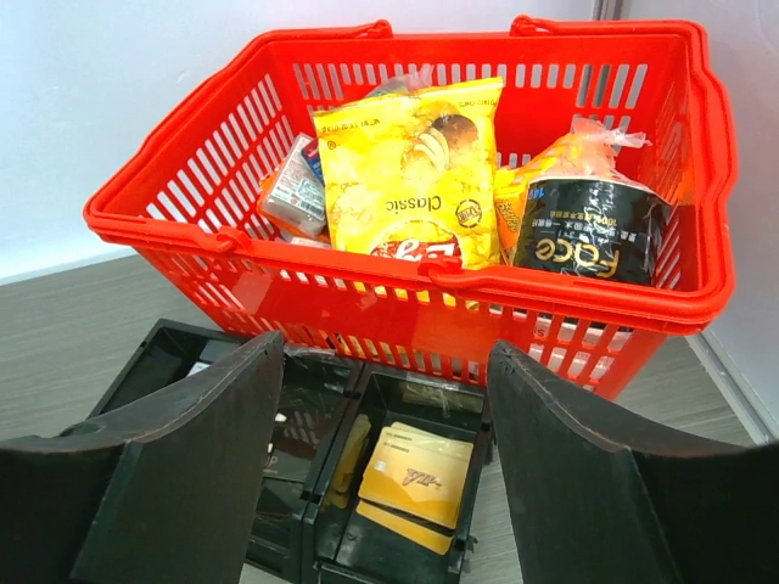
The red basket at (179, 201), relative to the gripper: left side or right side? -> left
Estimate the camera's range to the red basket. -> 44.6 cm
